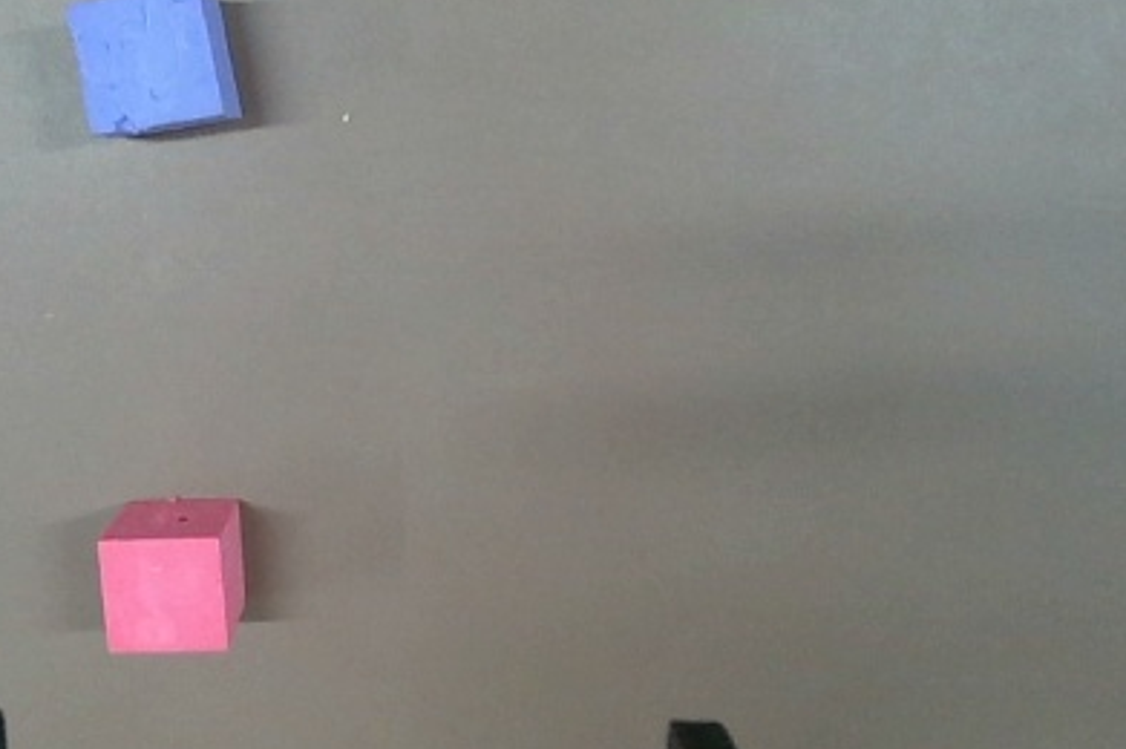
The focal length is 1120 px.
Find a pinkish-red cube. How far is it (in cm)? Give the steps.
Pixel: (174, 577)
Edge pixels: (171, 499), (171, 649)
Apparent size = 649 - 499 = 150 px
True size ~ 7.7 cm
Depth = focal length * true size / apparent size = 1120 * 7.7 / 150 = 57.5 cm
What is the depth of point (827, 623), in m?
0.605
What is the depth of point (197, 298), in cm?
57.3
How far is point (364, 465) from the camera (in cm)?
58.9
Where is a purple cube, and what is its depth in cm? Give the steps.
Pixel: (154, 44)
Edge pixels: (81, 76), (225, 47)
Apparent size = sqrt((225 - 81)**2 + (76 - 47)**2) = 147 px
True size ~ 6.5 cm
Depth = focal length * true size / apparent size = 1120 * 6.5 / 147 = 49.5 cm
